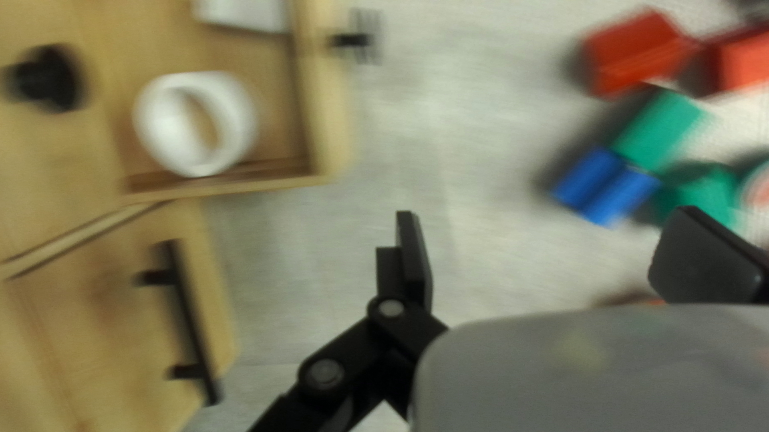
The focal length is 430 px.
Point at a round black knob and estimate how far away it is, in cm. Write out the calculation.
Position in the image: (47, 78)
Endpoints: (35, 47), (52, 112)
Size in the image = √((52 − 35)² + (112 − 47)²) = 67 px
True size ≈ 3.0 cm
Distance = focal length × true size ÷ size in the image = 430 × 3.0 ÷ 67 = 19.3 cm
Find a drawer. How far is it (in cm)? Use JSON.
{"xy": [334, 119], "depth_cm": 23.6}
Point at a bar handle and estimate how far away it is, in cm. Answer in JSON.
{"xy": [188, 324], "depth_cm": 28.5}
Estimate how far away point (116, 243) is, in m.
0.25
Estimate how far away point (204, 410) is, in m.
0.44
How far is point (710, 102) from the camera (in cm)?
26.1
